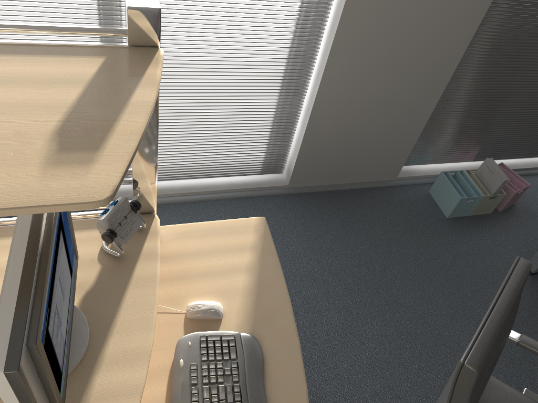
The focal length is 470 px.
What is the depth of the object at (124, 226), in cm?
135.3
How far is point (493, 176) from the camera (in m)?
3.094
